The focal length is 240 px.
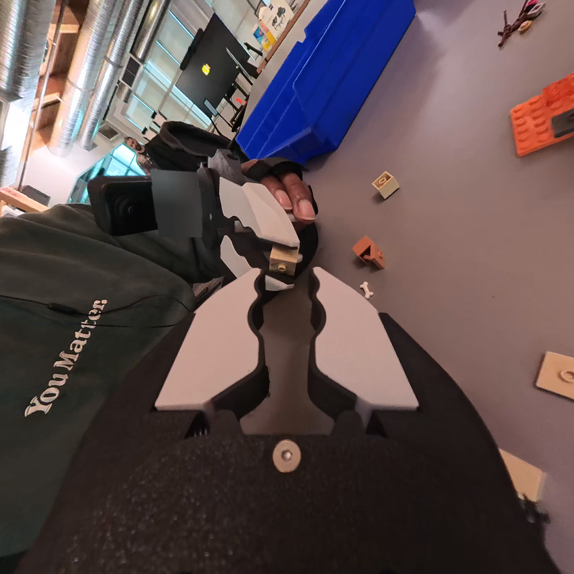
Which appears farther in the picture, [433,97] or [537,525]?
[433,97]

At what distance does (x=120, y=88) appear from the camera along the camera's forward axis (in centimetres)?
488.0

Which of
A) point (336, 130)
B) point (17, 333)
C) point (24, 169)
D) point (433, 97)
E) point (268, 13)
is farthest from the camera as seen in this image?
point (24, 169)

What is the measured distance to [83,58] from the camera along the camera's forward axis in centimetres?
374.7

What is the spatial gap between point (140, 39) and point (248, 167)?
676.7 cm

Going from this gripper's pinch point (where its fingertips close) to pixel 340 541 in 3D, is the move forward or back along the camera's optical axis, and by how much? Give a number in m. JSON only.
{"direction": "back", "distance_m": 0.105}

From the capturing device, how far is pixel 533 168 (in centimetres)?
14.7

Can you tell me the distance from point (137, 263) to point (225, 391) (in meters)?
0.334

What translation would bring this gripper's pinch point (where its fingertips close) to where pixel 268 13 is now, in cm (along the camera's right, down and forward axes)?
(-17.1, -253.3, 209.5)

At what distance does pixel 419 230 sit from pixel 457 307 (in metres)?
0.070

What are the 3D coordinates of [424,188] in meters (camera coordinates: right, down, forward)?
(0.115, -0.082, 0.201)

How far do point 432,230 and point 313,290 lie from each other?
116 millimetres

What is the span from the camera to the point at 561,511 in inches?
3.36

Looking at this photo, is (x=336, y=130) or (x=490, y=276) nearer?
(x=490, y=276)

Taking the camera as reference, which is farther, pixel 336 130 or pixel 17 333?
pixel 336 130

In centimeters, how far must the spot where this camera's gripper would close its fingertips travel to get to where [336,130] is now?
30.3

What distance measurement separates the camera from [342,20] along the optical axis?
0.304m

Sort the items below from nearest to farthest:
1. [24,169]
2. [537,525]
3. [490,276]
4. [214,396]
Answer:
[214,396] → [537,525] → [490,276] → [24,169]

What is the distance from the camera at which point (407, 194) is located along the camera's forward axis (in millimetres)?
212

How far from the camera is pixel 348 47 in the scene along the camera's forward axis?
0.321 metres

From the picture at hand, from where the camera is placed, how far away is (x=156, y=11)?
4307 millimetres

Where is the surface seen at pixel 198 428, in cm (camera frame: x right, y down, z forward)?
(-2.3, 3.6, 6.2)

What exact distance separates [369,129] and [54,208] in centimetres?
43.8

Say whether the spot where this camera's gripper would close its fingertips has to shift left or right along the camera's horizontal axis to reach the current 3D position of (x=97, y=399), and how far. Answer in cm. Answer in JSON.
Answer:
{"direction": "left", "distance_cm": 18.2}

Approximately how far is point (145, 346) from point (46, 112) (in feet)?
20.529

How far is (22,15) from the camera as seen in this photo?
231.4 centimetres

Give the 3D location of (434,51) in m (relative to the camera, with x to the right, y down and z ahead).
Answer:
(0.179, -0.285, 0.292)
